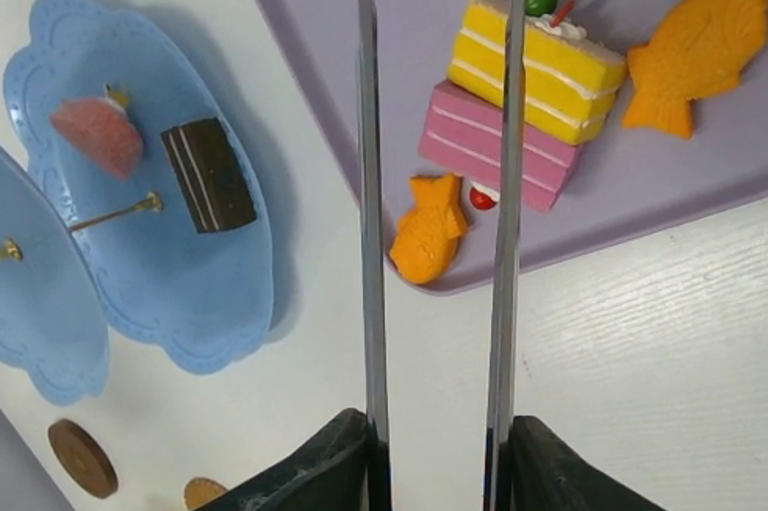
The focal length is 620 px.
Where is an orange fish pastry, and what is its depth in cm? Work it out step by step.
Position in the image: (706, 41)
Endpoints: (659, 26), (728, 90)
Size in pixels = √((728 − 659)² + (90 − 26)²) = 94 px
Real size ≈ 3.4 cm
Distance = focal length × real size ÷ size in pixels = 620 × 3.4 ÷ 94 = 22.4 cm
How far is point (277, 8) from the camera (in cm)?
30.8
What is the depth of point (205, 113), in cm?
36.8
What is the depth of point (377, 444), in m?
0.128
